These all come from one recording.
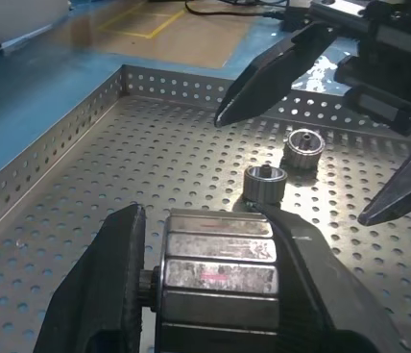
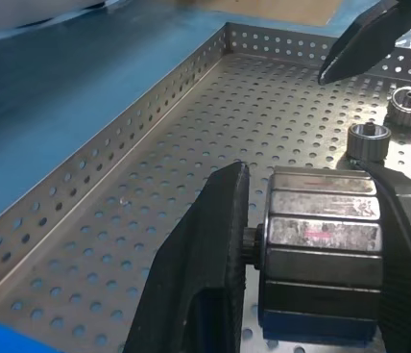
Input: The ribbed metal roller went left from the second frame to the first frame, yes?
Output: Yes.
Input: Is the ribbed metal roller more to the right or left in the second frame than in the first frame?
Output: Right.
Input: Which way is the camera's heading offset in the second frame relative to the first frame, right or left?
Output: Left.
